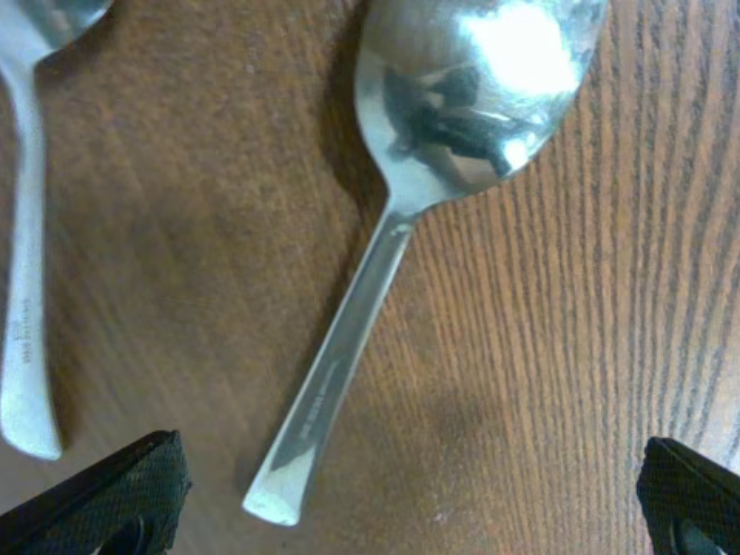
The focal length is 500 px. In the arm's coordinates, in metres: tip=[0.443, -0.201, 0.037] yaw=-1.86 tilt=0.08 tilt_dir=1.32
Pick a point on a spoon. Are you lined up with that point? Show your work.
Spoon: pixel (381, 293)
Spot straight below the gripper: (422, 339)
Offset right in the picture ≈ -0.011 m
Offset up in the picture ≈ 0.015 m
Picture right, in the arm's axes = (cos(yaw), sin(yaw)) = (cos(-1.86), sin(-1.86)) = (-0.285, -0.958)
Picture up, in the arm's axes = (-sin(yaw), cos(yaw)) = (0.958, -0.285)
Move = offset right × picture right + offset up × picture up = -0.011 × (-0.285, -0.958) + 0.015 × (0.958, -0.285) = (0.018, 0.006) m
Goal = tip + move = (0.443, -0.201) + (0.018, 0.006) = (0.461, -0.195) m
Distance to move = √(0.018² + 0.006²) = 0.019 m
Lined up (within 0.02 m)? 0.019 < 0.02, so yes
